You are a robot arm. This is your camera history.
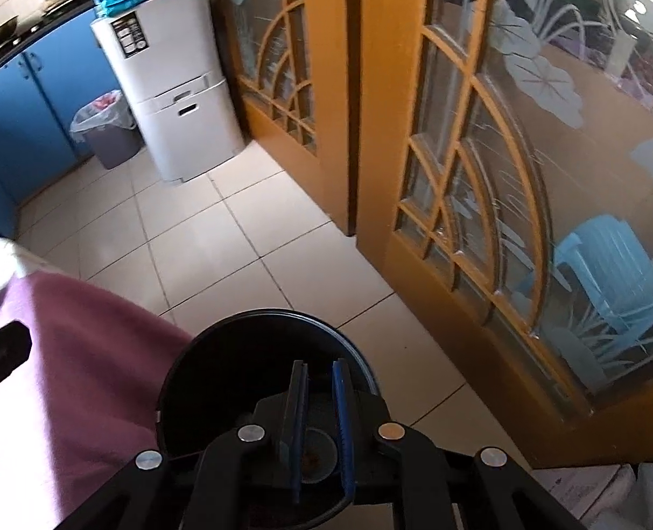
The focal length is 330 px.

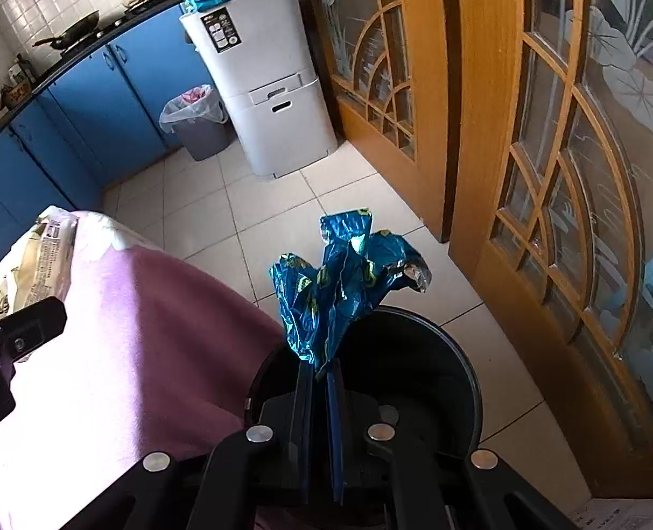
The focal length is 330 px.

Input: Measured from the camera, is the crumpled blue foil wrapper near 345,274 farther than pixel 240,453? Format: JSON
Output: {"result": true}
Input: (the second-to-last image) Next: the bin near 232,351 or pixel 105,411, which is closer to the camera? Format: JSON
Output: {"result": "pixel 105,411"}
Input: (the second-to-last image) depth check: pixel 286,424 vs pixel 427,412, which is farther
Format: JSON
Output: {"result": "pixel 427,412"}
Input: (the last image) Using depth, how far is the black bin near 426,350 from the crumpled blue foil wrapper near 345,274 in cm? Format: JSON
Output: {"result_cm": 22.8}
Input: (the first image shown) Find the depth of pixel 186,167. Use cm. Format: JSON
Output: {"result_cm": 109.4}
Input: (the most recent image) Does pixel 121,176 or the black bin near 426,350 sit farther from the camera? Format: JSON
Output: {"result": "pixel 121,176"}
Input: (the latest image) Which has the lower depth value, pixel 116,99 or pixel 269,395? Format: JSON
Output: {"result": "pixel 269,395"}
